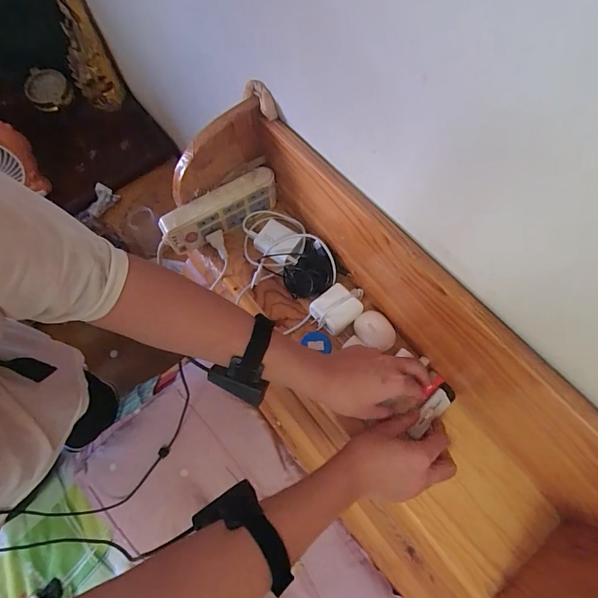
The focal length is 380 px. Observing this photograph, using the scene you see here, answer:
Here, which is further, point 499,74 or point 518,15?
point 499,74

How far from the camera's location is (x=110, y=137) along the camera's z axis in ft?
3.456

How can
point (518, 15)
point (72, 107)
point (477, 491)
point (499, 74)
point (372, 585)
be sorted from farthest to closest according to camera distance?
point (72, 107) > point (372, 585) > point (477, 491) > point (499, 74) > point (518, 15)

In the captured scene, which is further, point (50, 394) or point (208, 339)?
point (50, 394)

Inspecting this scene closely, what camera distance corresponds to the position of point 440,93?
1.511 feet

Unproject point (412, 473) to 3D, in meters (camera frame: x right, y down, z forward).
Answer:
(0.123, 0.189, 0.413)

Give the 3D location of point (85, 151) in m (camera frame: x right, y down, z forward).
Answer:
(-0.582, -0.401, 1.041)

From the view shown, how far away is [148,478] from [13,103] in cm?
105.6

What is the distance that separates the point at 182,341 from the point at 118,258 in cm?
10.1

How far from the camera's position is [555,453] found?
393mm

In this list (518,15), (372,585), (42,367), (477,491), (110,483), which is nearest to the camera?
(518,15)

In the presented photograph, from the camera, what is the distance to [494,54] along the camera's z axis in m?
0.402

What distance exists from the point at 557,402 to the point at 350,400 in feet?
0.619

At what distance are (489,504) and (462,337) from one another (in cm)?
22.9

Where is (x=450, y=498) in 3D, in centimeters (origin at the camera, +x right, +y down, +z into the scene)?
(18.6, 24.5, 46.8)

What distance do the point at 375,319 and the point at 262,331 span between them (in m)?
0.184

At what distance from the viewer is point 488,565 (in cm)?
44.8

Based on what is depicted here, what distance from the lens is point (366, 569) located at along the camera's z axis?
2.274ft

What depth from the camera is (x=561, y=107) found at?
422 millimetres

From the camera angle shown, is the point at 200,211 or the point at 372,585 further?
the point at 372,585

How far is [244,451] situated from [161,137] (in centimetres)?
85.5

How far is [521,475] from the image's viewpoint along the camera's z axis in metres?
0.479

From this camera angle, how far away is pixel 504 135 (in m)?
0.478
